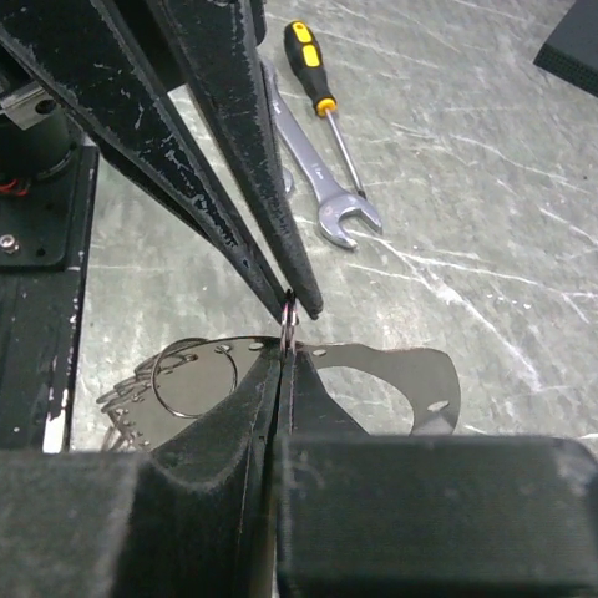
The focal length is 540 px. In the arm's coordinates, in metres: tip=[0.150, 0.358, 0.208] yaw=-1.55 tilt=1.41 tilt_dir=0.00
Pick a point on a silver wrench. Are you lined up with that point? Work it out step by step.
Silver wrench: pixel (343, 204)
Spot straight below the gripper: (255, 499)
Gap right in the picture: about 0.058 m
Gap up in the picture: about 0.220 m
Picture right, in the arm's axes = (cos(yaw), sin(yaw)) = (cos(-1.55), sin(-1.55)) = (0.021, -1.000)
Picture up, in the arm's axes = (-sin(yaw), cos(yaw)) = (1.000, 0.021)
Move = gap right * picture right + gap up * picture up = 0.058 * (0.021, -1.000) + 0.220 * (1.000, 0.021) = (0.221, -0.053) m
New position = tip + move = (0.150, 0.358) + (0.221, -0.053) = (0.371, 0.305) m
Distance to move = sqrt(0.221^2 + (-0.053)^2) = 0.227 m
Lined up (within 0.02 m)? 0.227 >= 0.02, so no
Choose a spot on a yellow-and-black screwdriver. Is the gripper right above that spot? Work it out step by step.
Yellow-and-black screwdriver: pixel (299, 40)
Spot straight below the gripper: (255, 499)
Gap right in the picture: about 0.019 m
Gap up in the picture: about 0.387 m
Picture right, in the arm's axes = (cos(yaw), sin(yaw)) = (cos(-1.55), sin(-1.55)) = (0.021, -1.000)
Picture up, in the arm's axes = (-sin(yaw), cos(yaw)) = (1.000, 0.021)
Move = gap right * picture right + gap up * picture up = 0.019 * (0.021, -1.000) + 0.387 * (1.000, 0.021) = (0.387, -0.011) m
New position = tip + move = (0.150, 0.358) + (0.387, -0.011) = (0.537, 0.347) m
Distance to move = sqrt(0.387^2 + (-0.011)^2) = 0.387 m
Lined up (within 0.02 m)? 0.387 >= 0.02, so no
